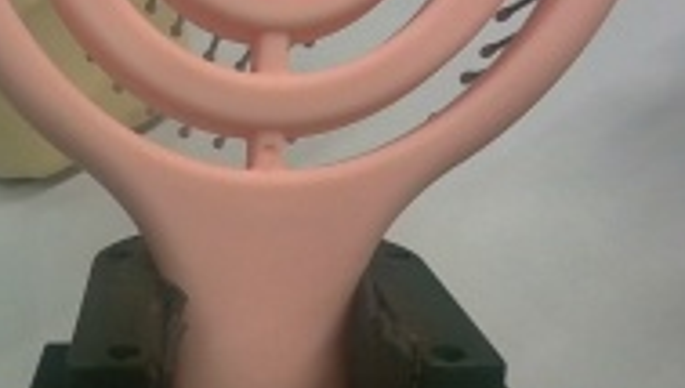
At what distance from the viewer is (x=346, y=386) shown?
8.1cm

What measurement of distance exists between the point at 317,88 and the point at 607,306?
0.602 ft

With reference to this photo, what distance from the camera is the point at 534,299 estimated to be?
23.6cm

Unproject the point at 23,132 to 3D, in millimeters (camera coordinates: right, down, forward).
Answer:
(-95, -19, 226)

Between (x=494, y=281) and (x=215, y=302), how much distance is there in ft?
0.563

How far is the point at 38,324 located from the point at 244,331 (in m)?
0.154

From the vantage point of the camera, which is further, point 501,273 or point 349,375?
point 501,273

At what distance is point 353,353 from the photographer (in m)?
0.080

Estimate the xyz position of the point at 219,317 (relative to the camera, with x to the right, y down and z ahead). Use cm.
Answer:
(-1.2, 1.2, 7.7)

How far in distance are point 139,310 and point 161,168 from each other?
0.046 ft

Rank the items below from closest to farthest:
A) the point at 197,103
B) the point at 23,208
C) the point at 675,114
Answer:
1. the point at 197,103
2. the point at 23,208
3. the point at 675,114

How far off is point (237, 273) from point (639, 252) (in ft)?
0.658

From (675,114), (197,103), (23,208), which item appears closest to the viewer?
(197,103)

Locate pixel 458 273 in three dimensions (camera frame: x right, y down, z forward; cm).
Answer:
(3.3, 2.4, 24.0)

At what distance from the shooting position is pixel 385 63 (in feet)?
0.251

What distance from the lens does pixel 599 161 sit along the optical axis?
0.280 metres

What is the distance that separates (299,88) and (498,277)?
0.176 meters

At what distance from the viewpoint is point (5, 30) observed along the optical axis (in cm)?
7.0

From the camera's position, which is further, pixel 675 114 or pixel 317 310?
pixel 675 114

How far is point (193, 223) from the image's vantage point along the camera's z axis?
0.253 ft

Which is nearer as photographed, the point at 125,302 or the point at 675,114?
the point at 125,302

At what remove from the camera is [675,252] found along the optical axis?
0.836ft

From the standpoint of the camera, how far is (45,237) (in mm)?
233
